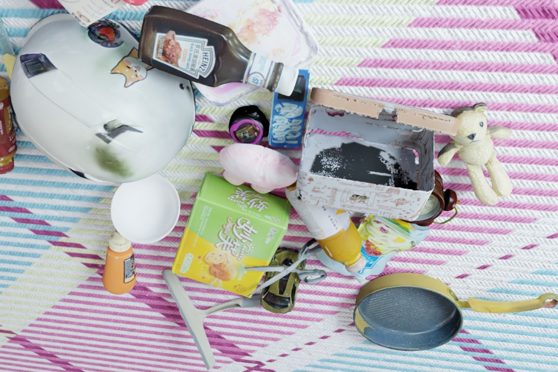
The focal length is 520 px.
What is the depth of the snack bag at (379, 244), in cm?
89.5
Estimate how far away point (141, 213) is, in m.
0.86
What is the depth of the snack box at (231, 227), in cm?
91.5
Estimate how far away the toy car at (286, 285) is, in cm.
97.6
